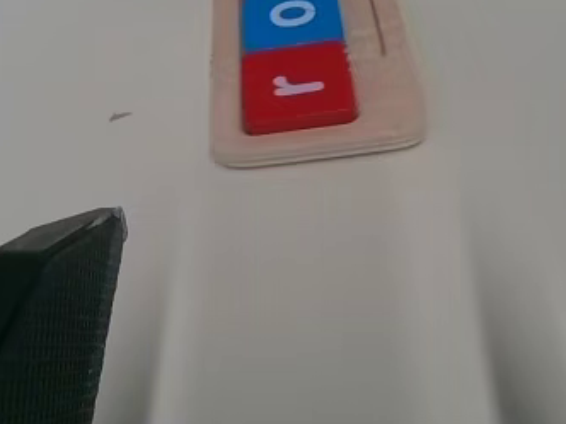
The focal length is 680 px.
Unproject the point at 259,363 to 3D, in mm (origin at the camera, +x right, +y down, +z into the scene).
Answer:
(-5, 34, 156)

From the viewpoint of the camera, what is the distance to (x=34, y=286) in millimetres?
73

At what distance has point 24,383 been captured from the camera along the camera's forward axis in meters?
0.070

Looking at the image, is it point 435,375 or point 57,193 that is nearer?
point 435,375

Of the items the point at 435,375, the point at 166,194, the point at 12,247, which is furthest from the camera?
the point at 166,194

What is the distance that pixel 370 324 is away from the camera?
0.158m

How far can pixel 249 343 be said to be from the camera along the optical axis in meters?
0.159

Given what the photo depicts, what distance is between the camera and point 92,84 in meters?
0.215

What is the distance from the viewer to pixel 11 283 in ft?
0.239

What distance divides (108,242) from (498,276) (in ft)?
0.326

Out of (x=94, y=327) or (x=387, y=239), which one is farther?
(x=387, y=239)

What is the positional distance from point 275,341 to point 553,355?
0.062 m

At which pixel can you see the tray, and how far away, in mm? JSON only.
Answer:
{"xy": [391, 96], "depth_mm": 194}

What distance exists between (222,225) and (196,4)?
0.315 feet

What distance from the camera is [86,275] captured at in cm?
8.9

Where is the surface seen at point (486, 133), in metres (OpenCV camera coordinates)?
(0.057, -0.022, 0.187)

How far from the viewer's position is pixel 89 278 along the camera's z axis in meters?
0.090

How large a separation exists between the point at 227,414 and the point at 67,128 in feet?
0.342
